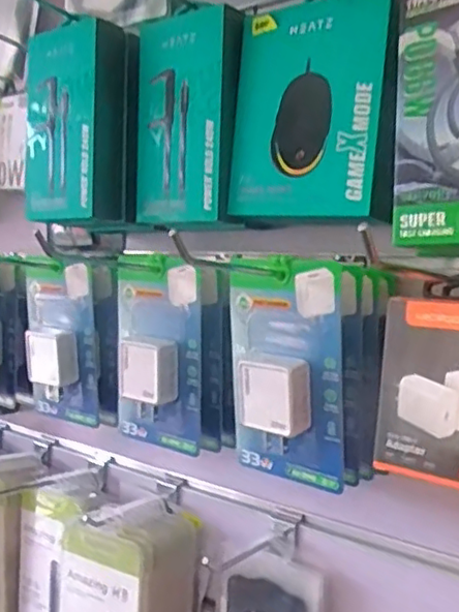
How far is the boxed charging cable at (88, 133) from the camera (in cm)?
54.2
